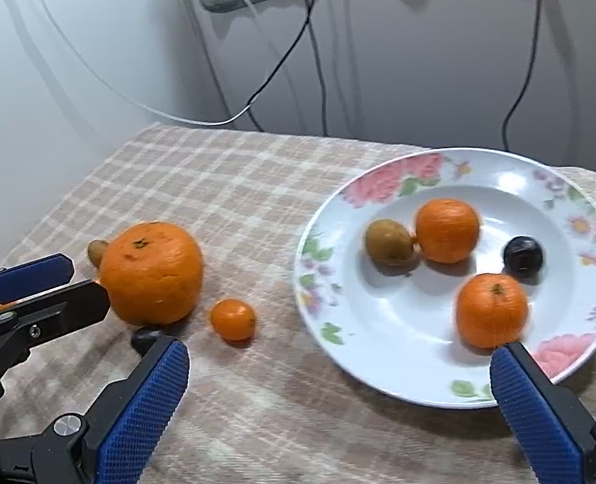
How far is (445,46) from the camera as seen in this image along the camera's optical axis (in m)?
0.390

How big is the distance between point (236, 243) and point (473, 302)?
0.598 ft

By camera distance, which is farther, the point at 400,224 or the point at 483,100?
the point at 483,100

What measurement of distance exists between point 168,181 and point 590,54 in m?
0.462

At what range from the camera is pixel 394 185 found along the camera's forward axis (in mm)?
258

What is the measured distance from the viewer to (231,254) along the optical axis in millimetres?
291

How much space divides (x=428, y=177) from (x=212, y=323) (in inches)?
6.63

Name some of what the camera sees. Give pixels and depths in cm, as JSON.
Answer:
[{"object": "floral plate", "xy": [585, 343], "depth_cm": 13.6}, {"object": "dark plum", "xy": [523, 256], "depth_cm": 19.0}, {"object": "brown kiwi-like fruit", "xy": [389, 242], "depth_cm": 22.1}]

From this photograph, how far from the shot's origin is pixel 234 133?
0.430 meters

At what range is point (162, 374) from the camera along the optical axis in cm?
9.8

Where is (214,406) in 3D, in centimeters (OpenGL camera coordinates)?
(-4.7, -9.0, -20.3)

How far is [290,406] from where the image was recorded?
0.194 meters

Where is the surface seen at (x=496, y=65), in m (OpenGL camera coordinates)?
(0.215, 0.195, -0.369)

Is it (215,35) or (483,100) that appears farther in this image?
(215,35)

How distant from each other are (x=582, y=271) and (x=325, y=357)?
14.7 centimetres

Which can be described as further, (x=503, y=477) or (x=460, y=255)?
(x=460, y=255)

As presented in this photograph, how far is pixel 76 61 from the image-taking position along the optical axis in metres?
0.431

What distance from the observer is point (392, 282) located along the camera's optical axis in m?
0.227
